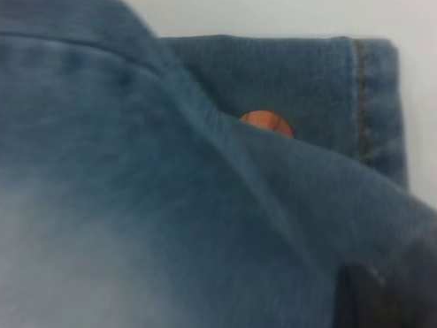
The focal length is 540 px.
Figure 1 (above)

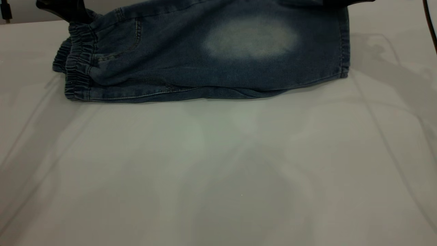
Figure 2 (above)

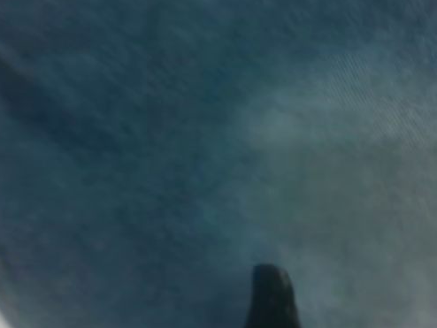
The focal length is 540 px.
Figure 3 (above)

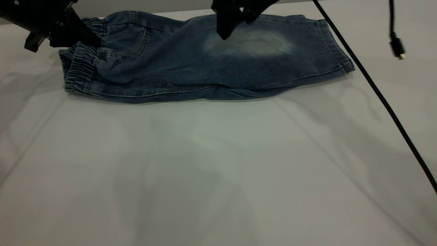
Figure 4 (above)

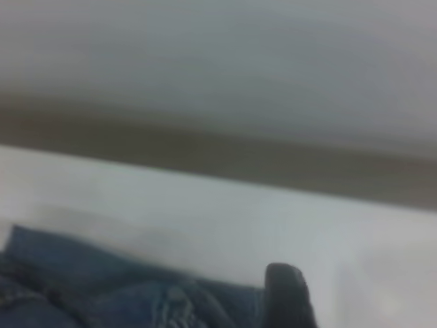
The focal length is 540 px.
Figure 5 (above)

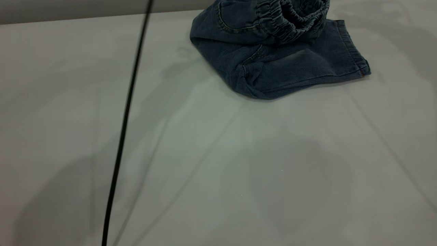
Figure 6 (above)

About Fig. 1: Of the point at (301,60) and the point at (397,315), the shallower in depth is the point at (397,315).
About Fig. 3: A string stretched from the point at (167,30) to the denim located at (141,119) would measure 1.2 inches.
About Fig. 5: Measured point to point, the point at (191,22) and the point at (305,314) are 12.6 inches apart.
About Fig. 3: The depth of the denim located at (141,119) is 6.8 inches.
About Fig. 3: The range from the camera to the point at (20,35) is 6.8 inches.
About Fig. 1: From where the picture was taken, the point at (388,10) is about 10.5 inches away.
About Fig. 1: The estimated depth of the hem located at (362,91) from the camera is 10.0 inches.
